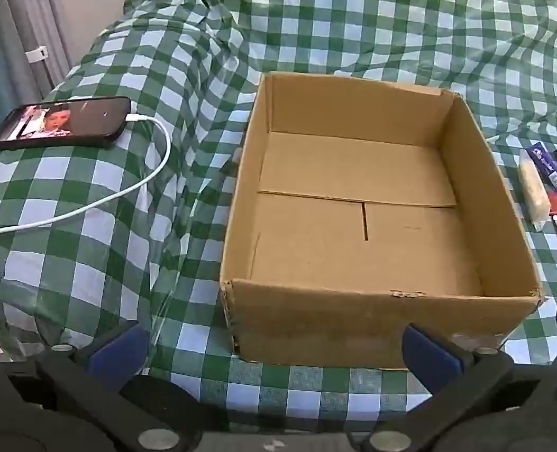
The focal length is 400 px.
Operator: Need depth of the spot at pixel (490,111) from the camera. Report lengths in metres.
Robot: 0.648 metres.
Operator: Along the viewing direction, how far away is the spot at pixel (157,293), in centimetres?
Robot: 41.4 centimetres.
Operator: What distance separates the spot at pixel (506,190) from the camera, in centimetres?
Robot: 36.8 centimetres.
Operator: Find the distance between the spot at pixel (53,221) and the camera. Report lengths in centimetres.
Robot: 29.2 centimetres.
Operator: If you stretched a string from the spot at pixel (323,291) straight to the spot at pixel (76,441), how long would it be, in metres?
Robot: 0.245 metres.
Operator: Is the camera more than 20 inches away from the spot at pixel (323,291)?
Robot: No.
